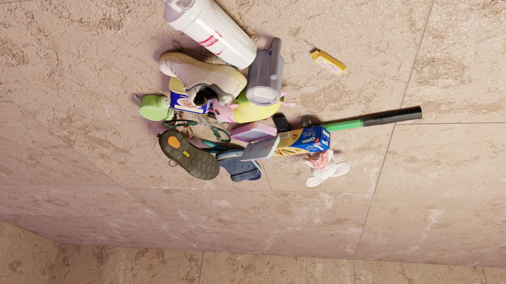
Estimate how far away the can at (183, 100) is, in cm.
96.9
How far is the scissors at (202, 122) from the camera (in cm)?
109.0
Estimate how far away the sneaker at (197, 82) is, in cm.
83.9
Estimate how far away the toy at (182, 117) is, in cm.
112.6
